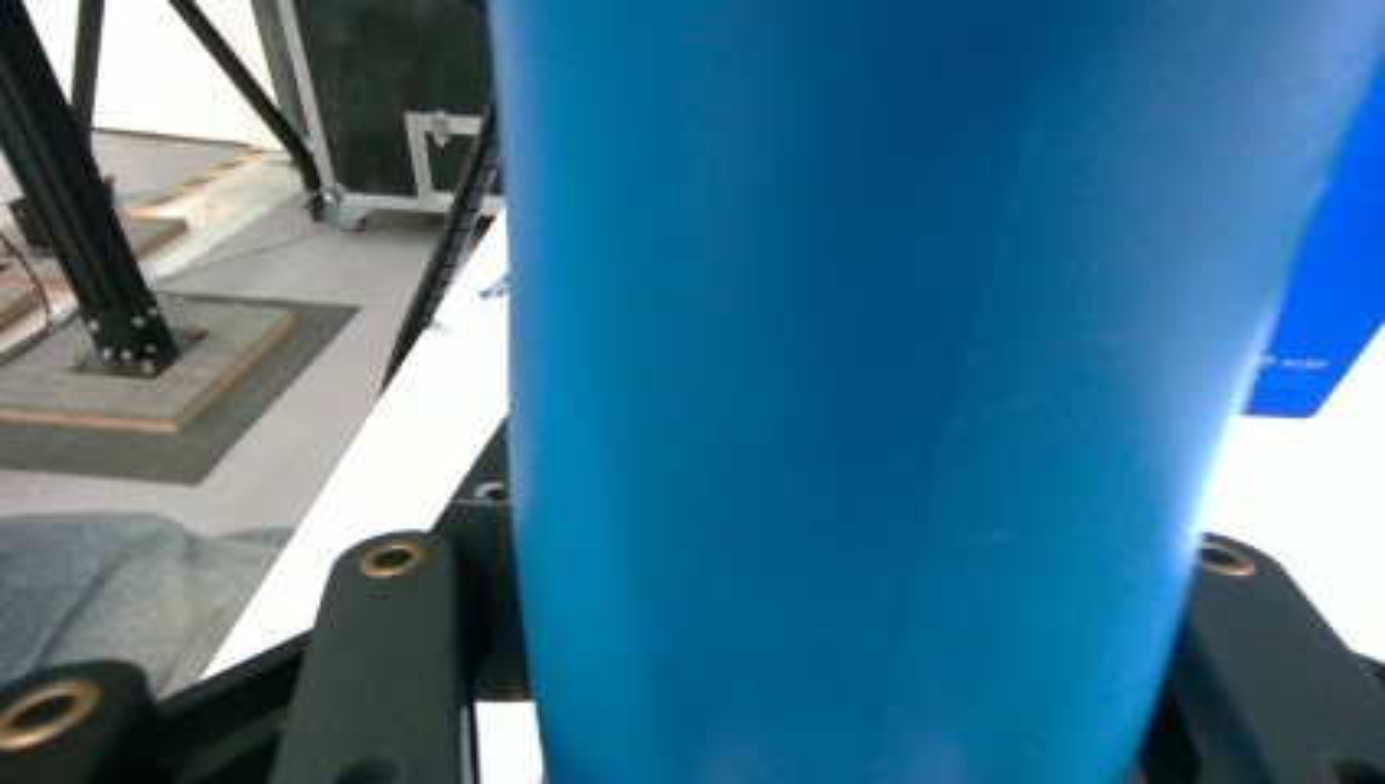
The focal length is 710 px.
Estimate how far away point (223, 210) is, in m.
2.042
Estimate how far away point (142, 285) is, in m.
1.313
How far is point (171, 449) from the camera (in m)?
1.212
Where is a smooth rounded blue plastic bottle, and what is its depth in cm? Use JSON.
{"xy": [906, 227], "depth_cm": 3.8}
